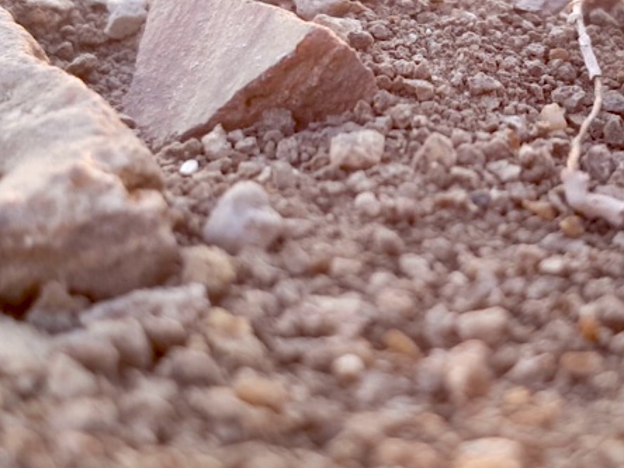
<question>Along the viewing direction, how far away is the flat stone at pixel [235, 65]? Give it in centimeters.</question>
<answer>about 8.8 cm</answer>
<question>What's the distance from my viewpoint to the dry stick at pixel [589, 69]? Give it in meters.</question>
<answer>about 0.092 m</answer>
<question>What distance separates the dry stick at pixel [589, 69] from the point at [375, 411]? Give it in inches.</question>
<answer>about 1.1 in</answer>
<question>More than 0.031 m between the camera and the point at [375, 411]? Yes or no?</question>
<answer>yes</answer>
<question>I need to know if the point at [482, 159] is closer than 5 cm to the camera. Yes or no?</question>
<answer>no</answer>
